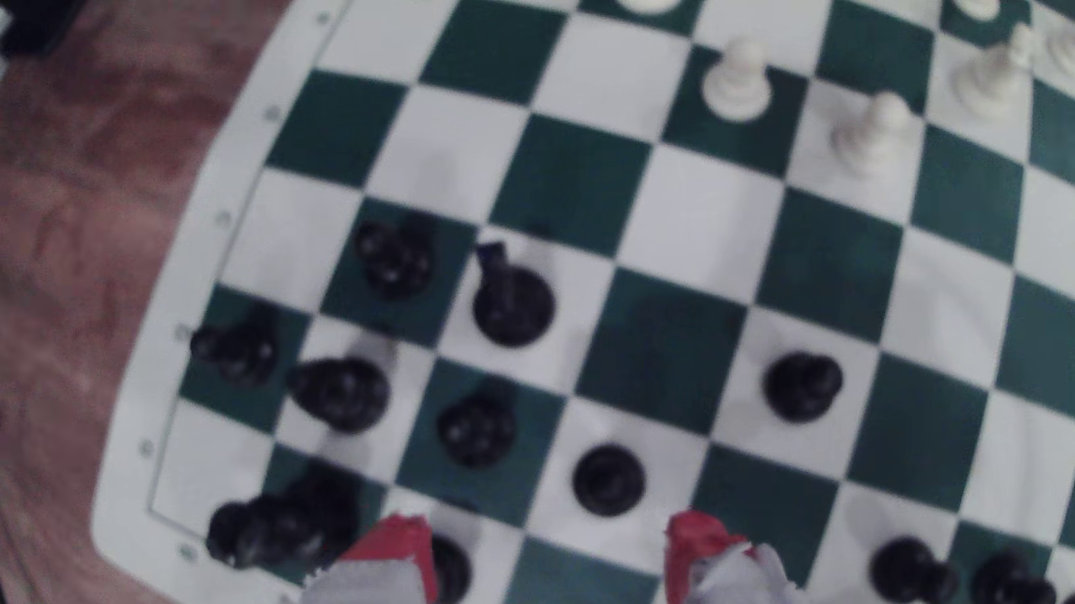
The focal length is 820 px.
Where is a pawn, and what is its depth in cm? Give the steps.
Position in the image: (609, 479)
Edges: (583, 507), (634, 455)
Apparent size = sqrt((634 - 583)^2 + (507 - 455)^2) = 73 px
True size ≈ 1.7 cm
Depth = focal length * true size / apparent size = 820 * 1.7 / 73 = 19.1 cm
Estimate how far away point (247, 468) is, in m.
0.209
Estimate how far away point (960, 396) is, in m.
0.203
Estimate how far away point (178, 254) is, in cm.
21.6
